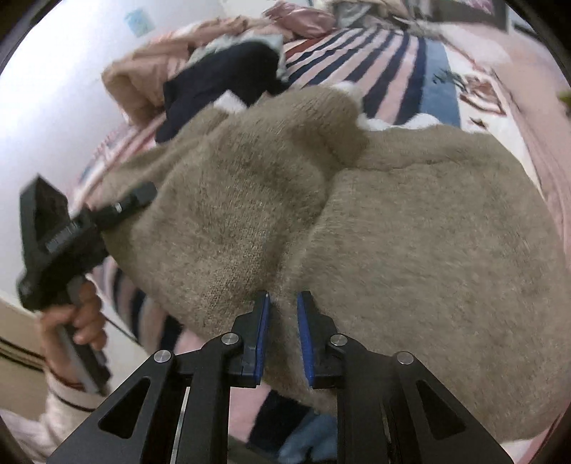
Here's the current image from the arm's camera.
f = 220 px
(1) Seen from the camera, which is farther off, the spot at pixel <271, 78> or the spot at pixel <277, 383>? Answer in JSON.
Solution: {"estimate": "spot at pixel <271, 78>"}
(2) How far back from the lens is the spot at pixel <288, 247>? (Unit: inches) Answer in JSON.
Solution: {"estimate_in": 5.3}
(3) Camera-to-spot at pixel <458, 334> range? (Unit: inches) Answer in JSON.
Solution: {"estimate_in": 3.4}
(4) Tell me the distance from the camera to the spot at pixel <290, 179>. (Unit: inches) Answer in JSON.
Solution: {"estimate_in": 5.5}
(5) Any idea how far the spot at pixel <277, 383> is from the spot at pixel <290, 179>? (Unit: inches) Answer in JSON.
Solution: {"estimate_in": 4.9}
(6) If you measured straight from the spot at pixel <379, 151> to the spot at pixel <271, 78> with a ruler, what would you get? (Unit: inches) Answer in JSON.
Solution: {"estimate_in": 11.1}
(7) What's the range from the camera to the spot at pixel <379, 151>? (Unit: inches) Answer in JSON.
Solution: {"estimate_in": 6.5}
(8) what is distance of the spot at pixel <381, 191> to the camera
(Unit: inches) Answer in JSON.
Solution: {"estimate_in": 5.7}
